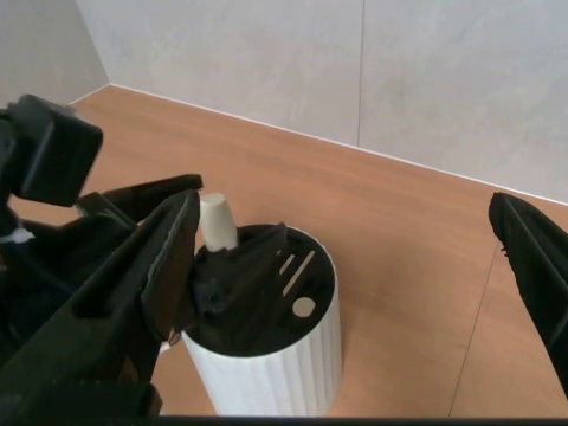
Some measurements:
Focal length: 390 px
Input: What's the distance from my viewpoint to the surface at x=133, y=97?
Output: ~109.2 centimeters.
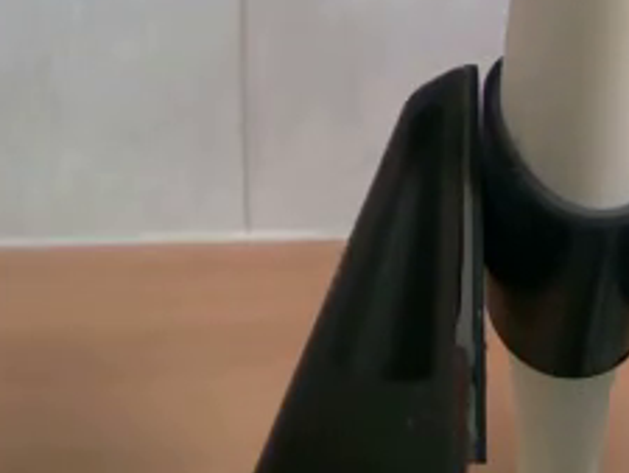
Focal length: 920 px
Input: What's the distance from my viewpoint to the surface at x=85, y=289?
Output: ~70.2 centimeters.
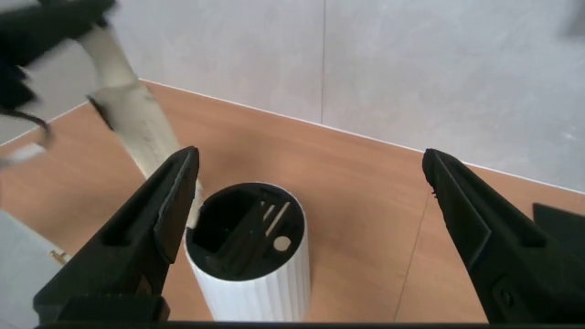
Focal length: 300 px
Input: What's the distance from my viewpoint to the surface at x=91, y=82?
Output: ~98.4 centimeters.
